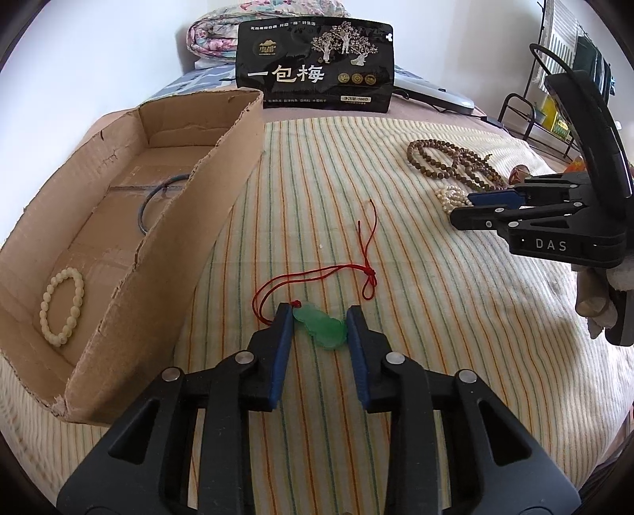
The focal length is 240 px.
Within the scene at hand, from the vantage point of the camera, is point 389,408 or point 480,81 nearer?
point 389,408

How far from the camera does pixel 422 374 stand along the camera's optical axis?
0.219 ft

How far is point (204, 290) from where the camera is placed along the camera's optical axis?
0.128m

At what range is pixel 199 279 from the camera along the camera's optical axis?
5.19 inches

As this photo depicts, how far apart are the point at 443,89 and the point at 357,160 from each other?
48.5 centimetres

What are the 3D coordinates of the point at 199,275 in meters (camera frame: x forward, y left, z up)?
(0.129, 0.069, -0.015)

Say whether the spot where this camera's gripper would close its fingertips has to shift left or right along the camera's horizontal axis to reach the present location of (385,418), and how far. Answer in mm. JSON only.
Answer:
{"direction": "right", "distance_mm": 32}

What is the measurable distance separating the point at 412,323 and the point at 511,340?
0.076m

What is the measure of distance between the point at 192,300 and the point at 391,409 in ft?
0.374

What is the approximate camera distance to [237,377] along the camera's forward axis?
0.218 feet

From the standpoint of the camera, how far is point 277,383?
7.3 cm

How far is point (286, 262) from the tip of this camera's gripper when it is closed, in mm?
35

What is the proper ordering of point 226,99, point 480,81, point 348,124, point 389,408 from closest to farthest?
1. point 389,408
2. point 226,99
3. point 348,124
4. point 480,81

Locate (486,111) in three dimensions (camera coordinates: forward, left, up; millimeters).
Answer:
(1473, -1450, 1196)

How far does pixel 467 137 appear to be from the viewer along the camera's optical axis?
0.296 m

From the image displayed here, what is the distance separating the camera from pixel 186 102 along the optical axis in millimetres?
191

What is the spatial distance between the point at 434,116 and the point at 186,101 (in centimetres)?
39.1

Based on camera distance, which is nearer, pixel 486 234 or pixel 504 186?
pixel 486 234

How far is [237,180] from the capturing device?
0.540 feet

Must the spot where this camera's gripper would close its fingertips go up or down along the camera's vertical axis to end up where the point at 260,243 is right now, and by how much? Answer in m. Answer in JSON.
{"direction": "up", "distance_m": 0.039}

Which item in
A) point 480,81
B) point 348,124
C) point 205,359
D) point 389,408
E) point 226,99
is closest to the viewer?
point 389,408

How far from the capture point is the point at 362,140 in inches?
9.80

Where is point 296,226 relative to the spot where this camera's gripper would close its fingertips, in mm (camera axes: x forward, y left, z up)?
(30, 14, 50)

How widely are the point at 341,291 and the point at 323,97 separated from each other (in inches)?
11.94

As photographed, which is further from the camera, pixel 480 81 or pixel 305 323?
pixel 480 81

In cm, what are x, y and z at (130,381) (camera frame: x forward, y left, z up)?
(6.3, 7.3, -5.1)

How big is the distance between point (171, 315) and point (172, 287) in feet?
0.048
